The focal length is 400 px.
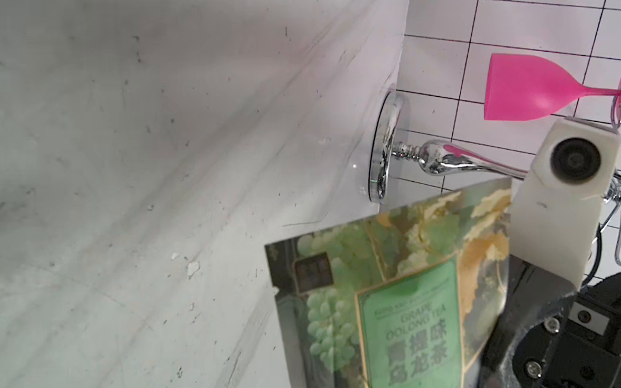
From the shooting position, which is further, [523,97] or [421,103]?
[421,103]

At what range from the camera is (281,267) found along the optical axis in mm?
105

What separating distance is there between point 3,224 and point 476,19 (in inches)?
24.76

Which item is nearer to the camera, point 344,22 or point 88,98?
point 88,98

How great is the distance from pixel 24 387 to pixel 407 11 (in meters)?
0.631

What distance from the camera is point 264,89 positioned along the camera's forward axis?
21.6 centimetres

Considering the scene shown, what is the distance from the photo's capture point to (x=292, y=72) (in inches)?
9.70

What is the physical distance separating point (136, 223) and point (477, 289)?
0.119m

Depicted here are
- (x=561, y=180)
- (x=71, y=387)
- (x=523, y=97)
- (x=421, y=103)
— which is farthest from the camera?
(x=421, y=103)

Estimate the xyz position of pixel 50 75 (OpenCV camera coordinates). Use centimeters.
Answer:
(-6.6, -2.9, 10.6)

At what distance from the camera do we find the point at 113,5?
118 millimetres

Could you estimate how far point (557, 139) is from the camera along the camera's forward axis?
18.7cm

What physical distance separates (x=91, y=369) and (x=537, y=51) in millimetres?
634

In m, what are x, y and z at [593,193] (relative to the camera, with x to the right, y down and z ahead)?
(0.131, -0.001, 0.178)

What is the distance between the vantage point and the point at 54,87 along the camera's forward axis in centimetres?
10.8

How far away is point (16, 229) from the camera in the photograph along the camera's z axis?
106 mm

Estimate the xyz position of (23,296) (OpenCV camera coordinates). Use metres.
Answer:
(-0.076, 0.026, 0.112)

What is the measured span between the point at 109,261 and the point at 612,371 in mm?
219

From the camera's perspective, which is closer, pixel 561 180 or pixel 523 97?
pixel 561 180

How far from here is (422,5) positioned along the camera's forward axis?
602mm

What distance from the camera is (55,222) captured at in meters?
0.116

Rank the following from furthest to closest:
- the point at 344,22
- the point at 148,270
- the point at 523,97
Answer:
1. the point at 523,97
2. the point at 344,22
3. the point at 148,270

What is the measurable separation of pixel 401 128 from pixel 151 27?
482 millimetres
